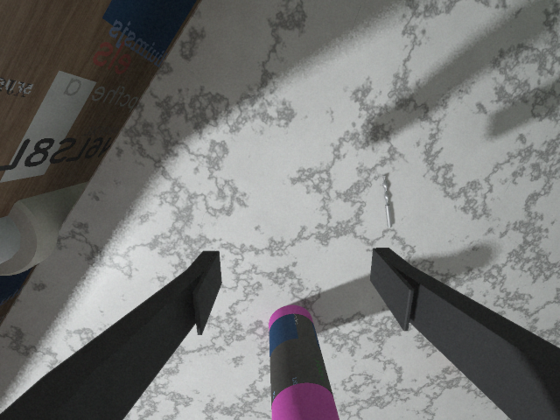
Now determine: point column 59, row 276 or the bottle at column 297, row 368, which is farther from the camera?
Point column 59, row 276
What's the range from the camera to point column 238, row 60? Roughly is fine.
21 cm
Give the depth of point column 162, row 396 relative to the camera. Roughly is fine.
32 cm
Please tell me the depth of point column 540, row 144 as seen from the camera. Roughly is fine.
25 cm
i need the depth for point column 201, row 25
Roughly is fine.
20 cm
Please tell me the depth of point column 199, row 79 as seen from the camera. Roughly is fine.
22 cm
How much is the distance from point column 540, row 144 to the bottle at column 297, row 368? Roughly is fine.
33 cm
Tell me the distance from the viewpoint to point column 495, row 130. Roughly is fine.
25 cm
